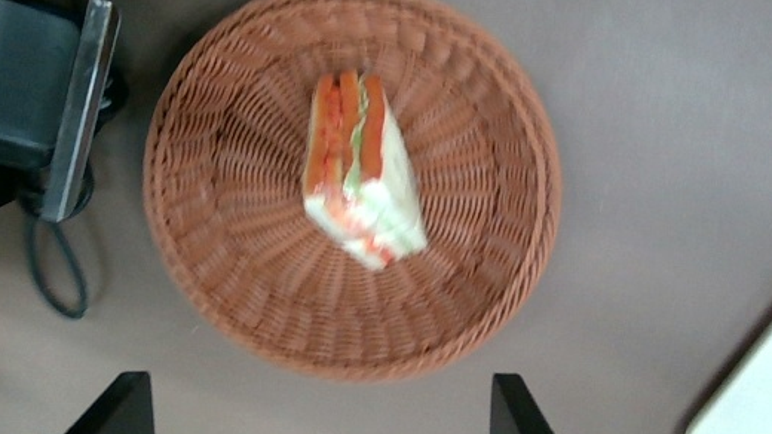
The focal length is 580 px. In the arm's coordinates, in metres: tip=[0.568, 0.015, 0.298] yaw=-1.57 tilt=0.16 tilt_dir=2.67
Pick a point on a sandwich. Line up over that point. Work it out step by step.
Sandwich: pixel (361, 171)
Where the gripper would land: (366, 203)
Offset right in the picture ≈ -0.003 m
Offset up in the picture ≈ 0.017 m
Picture right, in the arm's axes = (cos(yaw), sin(yaw)) = (cos(-1.57), sin(-1.57)) = (0.001, -1.000)
Picture up, in the arm's axes = (-sin(yaw), cos(yaw)) = (1.000, 0.001)
Move = offset right × picture right + offset up × picture up = -0.003 × (0.001, -1.000) + 0.017 × (1.000, 0.001) = (0.017, 0.003) m
New position = tip + move = (0.568, 0.015) + (0.017, 0.003) = (0.585, 0.018) m
Distance to move = √(0.017² + 0.003²) = 0.017 m
Lined up to begin with (within 0.02 m)? 0.017 < 0.02, so yes
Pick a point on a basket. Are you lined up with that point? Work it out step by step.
Basket: pixel (486, 277)
Where the gripper would land: (366, 203)
Offset right in the picture ≈ 0.083 m
Offset up in the picture ≈ -0.091 m
Picture right, in the arm's axes = (cos(yaw), sin(yaw)) = (cos(-1.57), sin(-1.57)) = (0.001, -1.000)
Picture up, in the arm's axes = (-sin(yaw), cos(yaw)) = (1.000, 0.001)
Move = offset right × picture right + offset up × picture up = 0.083 × (0.001, -1.000) + (-0.091) × (1.000, 0.001) = (-0.091, -0.083) m
New position = tip + move = (0.568, 0.015) + (-0.091, -0.083) = (0.477, -0.068) m
Distance to move = √((-0.091)² + (-0.083)²) = 0.123 m
Lined up (within 0.02 m)? 0.123 ≥ 0.02, so no
